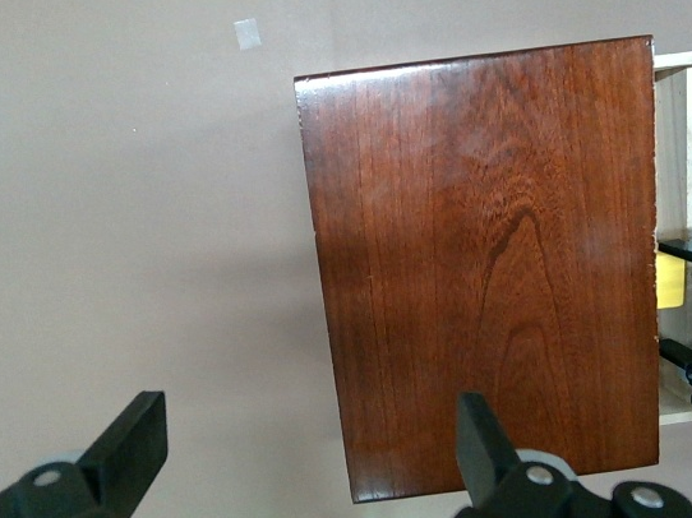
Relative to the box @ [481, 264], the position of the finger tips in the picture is lower.
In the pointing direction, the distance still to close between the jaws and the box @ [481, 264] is 21 cm.
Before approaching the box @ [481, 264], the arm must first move 11 cm right and 1 cm up.
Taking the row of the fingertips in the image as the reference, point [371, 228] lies above it.
